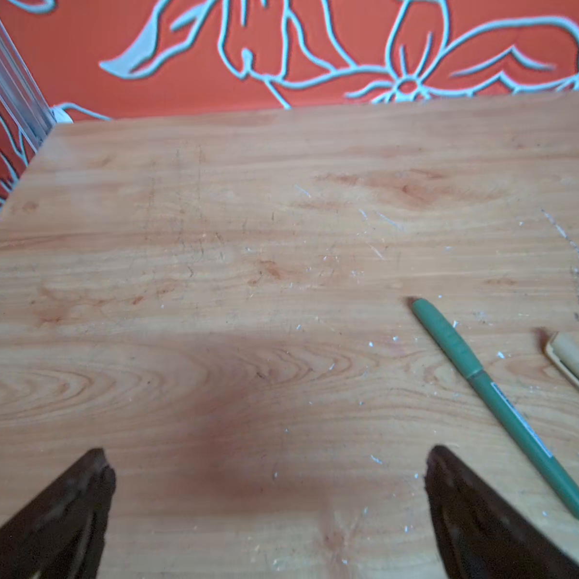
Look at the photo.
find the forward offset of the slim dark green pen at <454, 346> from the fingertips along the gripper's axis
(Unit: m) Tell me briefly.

About 0.115 meters.

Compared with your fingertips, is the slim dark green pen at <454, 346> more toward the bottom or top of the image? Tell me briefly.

The slim dark green pen at <454, 346> is closer to the top edge than the fingertips.

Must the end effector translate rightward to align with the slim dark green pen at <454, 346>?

Yes

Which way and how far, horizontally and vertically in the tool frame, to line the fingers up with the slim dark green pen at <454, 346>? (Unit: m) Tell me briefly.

It's 0.131 meters to the right and 0.050 meters down.

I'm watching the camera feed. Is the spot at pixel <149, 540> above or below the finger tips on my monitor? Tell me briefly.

In the photo, the spot at pixel <149, 540> is below the finger tips.

